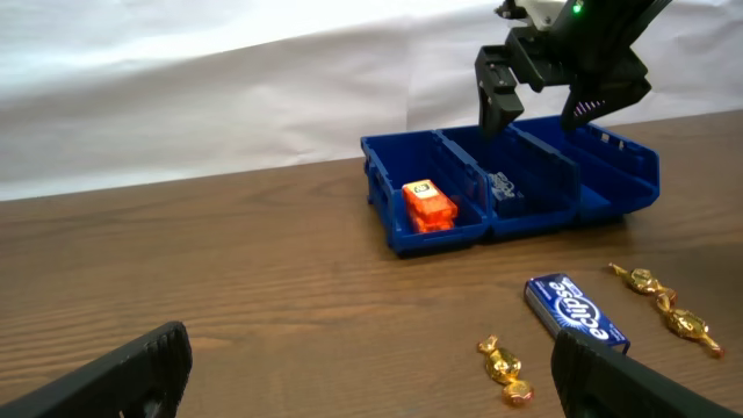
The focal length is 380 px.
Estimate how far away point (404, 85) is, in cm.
58.4
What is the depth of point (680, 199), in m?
0.472
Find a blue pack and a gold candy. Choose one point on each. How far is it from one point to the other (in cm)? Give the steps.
Blue pack: pixel (563, 308), depth ≈ 29.6 cm
Gold candy: pixel (502, 365), depth ≈ 27.0 cm
Offset across the image ≈ 6.8 cm
Depth offset = 29.6 − 27.0 = 2.6 cm
Straight-line distance = √(offset across the image² + depth offset²) = √(6.8² + 2.6²) = 7.3 cm
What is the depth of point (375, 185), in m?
0.435
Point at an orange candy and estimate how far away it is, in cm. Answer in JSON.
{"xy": [432, 209], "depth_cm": 39.5}
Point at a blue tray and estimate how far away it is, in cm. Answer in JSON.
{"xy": [592, 184], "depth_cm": 48.1}
